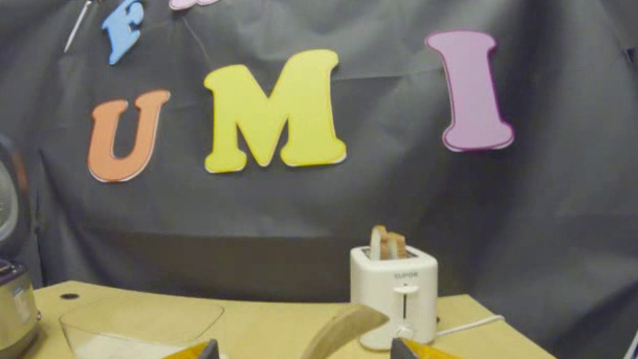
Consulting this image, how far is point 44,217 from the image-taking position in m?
0.905

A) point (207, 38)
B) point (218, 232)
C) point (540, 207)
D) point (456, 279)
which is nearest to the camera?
point (540, 207)

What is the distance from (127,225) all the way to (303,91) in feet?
2.077

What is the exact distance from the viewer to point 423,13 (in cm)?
69.5

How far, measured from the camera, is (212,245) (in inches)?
30.31

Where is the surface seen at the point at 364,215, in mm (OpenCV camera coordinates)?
(95, 84, 695)

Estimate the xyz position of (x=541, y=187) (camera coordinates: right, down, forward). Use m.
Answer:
(0.467, 0.013, 0.589)

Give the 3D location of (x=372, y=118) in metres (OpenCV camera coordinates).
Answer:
(0.115, -0.149, 0.703)

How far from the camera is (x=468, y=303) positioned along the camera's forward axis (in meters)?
0.631

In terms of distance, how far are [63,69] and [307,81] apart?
3.613 feet

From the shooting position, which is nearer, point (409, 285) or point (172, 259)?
point (409, 285)

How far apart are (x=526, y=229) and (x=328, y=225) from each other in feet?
1.422

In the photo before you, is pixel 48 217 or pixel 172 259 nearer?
pixel 172 259

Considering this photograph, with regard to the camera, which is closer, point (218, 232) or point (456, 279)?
point (456, 279)

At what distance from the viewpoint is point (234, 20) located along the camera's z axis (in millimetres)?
839

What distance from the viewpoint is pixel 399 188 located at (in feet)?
2.223

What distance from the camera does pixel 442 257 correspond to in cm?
66.6

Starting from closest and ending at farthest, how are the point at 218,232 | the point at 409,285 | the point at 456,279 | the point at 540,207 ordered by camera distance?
the point at 409,285 → the point at 540,207 → the point at 456,279 → the point at 218,232

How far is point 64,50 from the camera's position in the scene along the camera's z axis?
3.339ft

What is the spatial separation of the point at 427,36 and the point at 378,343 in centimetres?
72.4

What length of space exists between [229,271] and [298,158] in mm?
351

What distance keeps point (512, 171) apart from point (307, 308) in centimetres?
56.3

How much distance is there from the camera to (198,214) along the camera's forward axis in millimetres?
783
